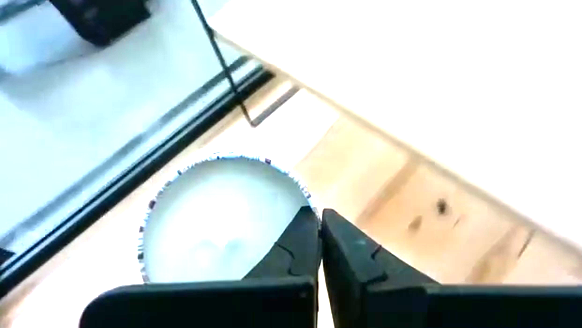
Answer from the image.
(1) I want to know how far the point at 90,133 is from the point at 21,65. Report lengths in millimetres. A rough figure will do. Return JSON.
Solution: {"answer_mm": 1258}
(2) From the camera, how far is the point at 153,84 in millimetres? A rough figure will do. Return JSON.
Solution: {"answer_mm": 1919}
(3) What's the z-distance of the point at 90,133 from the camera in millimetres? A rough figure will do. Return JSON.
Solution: {"answer_mm": 1813}
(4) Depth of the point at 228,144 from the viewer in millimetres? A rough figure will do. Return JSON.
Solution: {"answer_mm": 394}
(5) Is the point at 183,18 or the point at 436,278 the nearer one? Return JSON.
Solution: {"answer": "point at 436,278"}
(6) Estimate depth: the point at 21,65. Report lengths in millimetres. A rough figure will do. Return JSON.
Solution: {"answer_mm": 2414}
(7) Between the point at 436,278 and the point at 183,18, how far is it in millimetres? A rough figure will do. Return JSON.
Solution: {"answer_mm": 2475}
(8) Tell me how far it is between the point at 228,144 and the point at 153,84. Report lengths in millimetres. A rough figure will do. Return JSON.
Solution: {"answer_mm": 1781}
